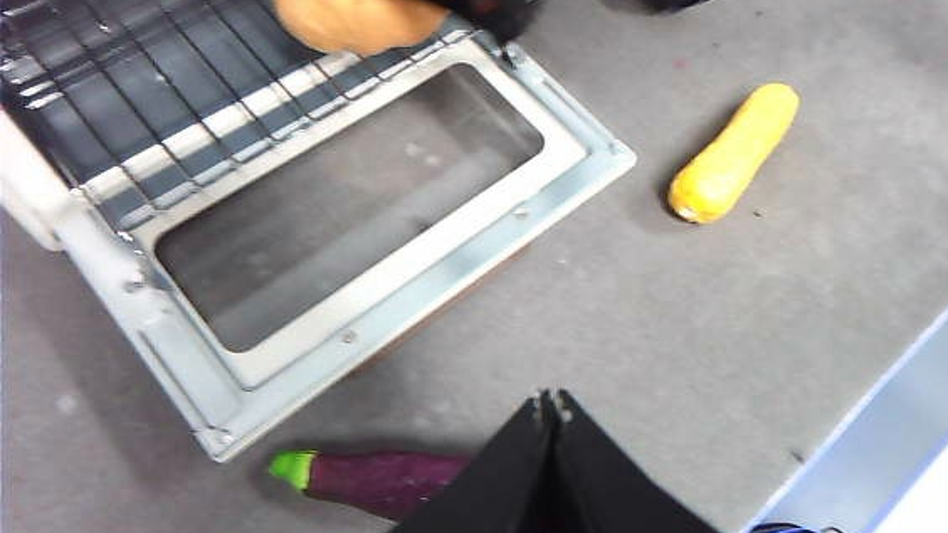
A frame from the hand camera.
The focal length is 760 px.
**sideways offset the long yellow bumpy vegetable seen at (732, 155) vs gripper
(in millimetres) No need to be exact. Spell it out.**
one hundred seventeen millimetres right

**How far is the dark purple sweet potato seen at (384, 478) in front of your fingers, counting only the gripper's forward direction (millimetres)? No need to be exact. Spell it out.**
two hundred sixteen millimetres

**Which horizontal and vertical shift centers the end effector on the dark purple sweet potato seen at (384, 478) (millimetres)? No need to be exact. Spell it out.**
eighty-four millimetres left; one hundred sixty-five millimetres down

